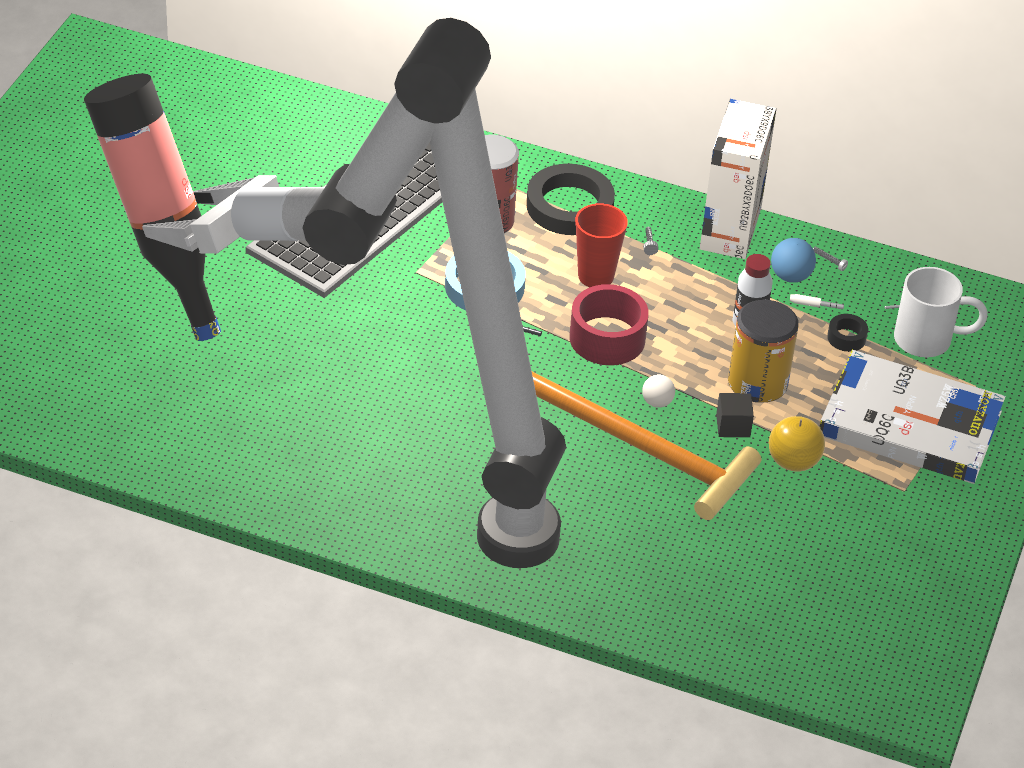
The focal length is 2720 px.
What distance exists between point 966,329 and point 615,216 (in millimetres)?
459

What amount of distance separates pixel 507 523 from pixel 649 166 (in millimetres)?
1052

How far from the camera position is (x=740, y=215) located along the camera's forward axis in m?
3.439

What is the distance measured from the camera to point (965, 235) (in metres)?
3.859

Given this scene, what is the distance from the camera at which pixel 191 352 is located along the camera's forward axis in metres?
3.318

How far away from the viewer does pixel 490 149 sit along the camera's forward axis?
342.5 centimetres

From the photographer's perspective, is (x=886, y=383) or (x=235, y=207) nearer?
(x=235, y=207)

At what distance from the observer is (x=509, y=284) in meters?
2.856

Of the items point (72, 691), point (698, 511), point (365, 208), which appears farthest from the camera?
point (72, 691)

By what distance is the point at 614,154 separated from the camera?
3.998 meters

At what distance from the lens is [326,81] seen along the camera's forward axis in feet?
13.484

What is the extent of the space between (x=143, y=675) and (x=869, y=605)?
118.8 centimetres

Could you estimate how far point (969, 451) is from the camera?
127.02 inches

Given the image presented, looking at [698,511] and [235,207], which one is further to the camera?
[698,511]

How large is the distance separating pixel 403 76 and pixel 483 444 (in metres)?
0.684

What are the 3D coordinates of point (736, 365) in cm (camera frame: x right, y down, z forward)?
(27.1, -2.2, 327.9)

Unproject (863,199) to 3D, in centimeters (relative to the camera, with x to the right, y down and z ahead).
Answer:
(50.2, -26.4, 388.3)
